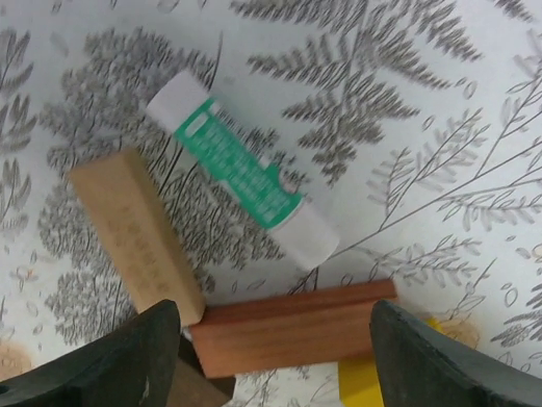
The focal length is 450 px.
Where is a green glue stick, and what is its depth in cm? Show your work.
Location: (185, 109)
Endpoints: (163, 87), (330, 255)
Apparent span = √((330 - 163)² + (255 - 87)²) = 237 px
Real span ≈ 8.3 cm
Depth = focal length · real span / apparent span = 450 · 8.3 / 237 = 15.8 cm
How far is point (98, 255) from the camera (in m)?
0.197
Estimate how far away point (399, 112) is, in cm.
16.0
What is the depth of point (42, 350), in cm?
22.5
